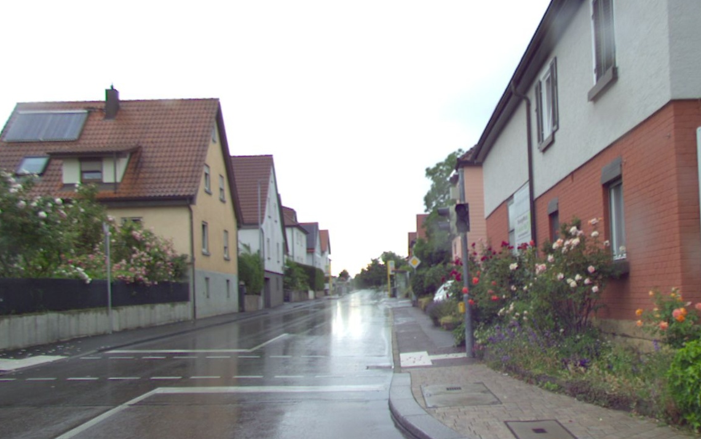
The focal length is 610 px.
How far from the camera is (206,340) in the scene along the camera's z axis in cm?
2886

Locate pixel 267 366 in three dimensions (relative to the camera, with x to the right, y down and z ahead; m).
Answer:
(-5.68, 9.89, 42.40)

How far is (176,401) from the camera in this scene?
1036 inches

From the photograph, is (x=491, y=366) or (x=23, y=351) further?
(x=23, y=351)

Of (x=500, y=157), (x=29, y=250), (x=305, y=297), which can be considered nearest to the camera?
(x=29, y=250)

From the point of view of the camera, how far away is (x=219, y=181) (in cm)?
3240

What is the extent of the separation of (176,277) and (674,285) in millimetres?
22468

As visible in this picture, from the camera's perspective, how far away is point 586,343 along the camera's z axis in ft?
27.1

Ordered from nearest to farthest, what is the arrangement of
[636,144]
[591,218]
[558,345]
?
[636,144] < [558,345] < [591,218]

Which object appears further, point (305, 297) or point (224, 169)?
point (305, 297)

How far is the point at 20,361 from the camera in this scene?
42.7ft

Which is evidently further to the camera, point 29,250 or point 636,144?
point 29,250

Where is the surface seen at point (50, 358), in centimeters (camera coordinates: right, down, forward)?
(-634, 291, 1359)

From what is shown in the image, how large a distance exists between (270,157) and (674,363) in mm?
40984

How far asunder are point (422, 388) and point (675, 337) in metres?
30.8

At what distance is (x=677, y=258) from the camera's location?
7.06 metres

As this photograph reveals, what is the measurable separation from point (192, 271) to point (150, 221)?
2668 mm

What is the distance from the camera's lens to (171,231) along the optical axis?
27139 mm

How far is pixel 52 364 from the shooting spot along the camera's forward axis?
1300 centimetres

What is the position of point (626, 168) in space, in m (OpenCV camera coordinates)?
(4.04, -0.73, 8.70)

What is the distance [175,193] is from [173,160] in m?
2.34

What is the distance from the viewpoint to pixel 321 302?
223 ft

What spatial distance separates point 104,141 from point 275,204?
59.2 ft
